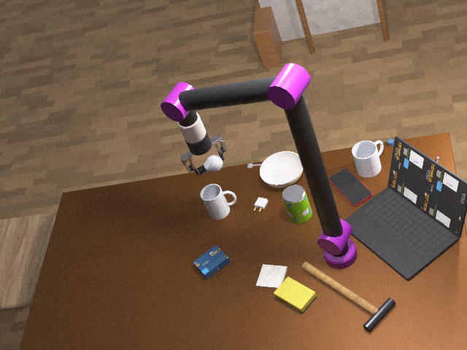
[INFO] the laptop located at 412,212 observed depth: 2.37 meters
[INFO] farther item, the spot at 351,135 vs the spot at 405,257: the spot at 351,135
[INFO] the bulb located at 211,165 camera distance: 2.34 meters
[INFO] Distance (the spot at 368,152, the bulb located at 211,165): 0.55 meters
